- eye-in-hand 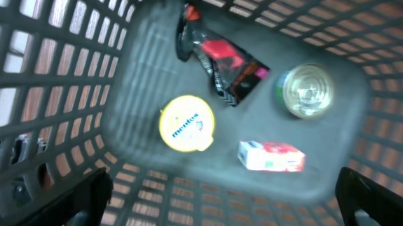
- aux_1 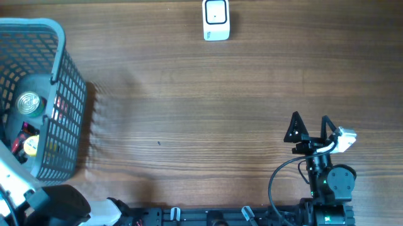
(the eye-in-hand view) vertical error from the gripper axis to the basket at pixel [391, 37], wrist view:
up 1.1 inches
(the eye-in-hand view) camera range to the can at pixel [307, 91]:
12.0 inches
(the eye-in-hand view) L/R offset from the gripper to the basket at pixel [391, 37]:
right 7.0 inches
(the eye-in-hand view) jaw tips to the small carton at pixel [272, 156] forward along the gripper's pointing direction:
6.1 inches
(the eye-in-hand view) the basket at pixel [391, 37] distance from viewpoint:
9.3 inches
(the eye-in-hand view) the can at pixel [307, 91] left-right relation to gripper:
right
